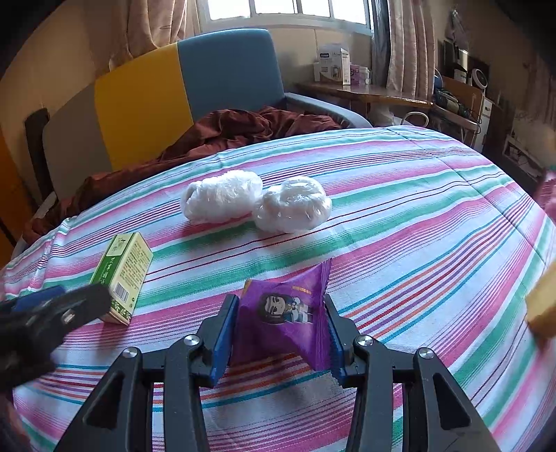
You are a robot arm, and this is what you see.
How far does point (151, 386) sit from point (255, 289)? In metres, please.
Roughly 0.067 m in a straight line.
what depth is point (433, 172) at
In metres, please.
The depth is 0.228 m.
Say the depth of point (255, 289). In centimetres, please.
Point (255, 289) sits about 10.1 cm away.
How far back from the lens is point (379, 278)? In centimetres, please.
Depth: 13.4 cm.
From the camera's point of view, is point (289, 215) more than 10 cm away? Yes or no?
Yes
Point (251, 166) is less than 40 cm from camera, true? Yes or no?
Yes
